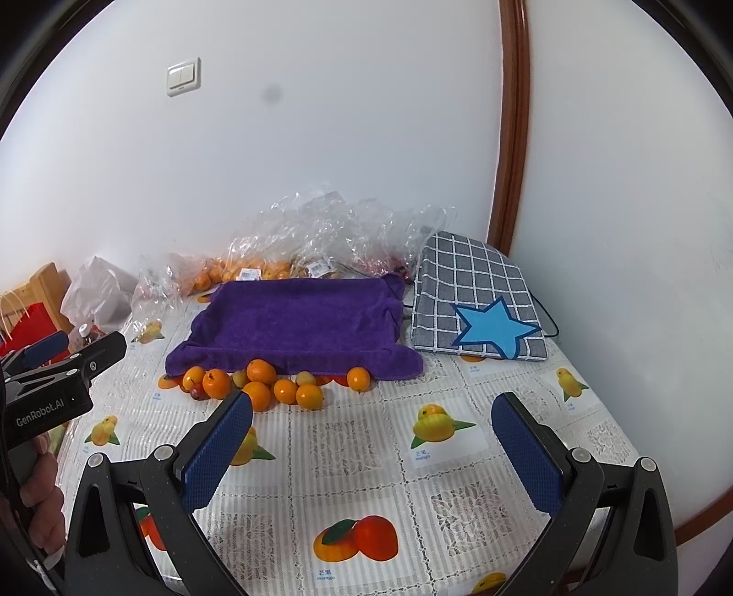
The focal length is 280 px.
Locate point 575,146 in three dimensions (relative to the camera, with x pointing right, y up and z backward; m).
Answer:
(0.435, 0.351, -0.406)

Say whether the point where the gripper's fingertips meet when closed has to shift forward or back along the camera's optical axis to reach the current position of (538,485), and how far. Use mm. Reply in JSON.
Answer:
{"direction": "back", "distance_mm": 64}

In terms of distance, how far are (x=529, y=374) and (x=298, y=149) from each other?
65.4 centimetres

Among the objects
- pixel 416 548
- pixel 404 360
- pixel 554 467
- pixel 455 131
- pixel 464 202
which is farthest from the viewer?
pixel 464 202

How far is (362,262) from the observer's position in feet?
1.96

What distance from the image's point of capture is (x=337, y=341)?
1.484ft

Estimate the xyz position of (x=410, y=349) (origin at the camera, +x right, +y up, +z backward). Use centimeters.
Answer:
(5.5, -5.4, -39.5)

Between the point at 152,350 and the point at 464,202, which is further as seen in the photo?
the point at 464,202

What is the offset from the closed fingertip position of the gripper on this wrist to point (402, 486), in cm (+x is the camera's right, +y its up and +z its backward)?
(3.3, -15.3, -13.4)

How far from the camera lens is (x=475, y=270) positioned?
0.56m

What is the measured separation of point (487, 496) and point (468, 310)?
0.33 metres

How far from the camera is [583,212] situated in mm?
437

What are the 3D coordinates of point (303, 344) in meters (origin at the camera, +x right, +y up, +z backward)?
(-0.108, -0.054, -0.444)

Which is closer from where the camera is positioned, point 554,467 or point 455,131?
point 554,467

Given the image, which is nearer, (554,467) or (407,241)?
(554,467)

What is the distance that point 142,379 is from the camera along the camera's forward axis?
353mm

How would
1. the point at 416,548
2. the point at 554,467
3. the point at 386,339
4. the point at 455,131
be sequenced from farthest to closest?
the point at 455,131, the point at 386,339, the point at 416,548, the point at 554,467

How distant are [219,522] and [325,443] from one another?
0.533 feet

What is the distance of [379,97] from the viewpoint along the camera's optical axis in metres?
0.52

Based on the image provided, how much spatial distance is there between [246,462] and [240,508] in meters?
0.06

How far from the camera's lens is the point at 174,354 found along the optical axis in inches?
14.59

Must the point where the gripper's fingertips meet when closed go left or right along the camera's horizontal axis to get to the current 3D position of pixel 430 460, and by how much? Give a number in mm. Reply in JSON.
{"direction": "right", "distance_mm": 67}

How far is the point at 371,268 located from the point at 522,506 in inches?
19.96

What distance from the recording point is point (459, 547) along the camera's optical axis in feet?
0.66

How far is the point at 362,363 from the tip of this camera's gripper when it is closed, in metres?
0.26

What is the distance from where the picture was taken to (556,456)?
0.209 feet

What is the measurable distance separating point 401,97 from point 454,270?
1.406ft
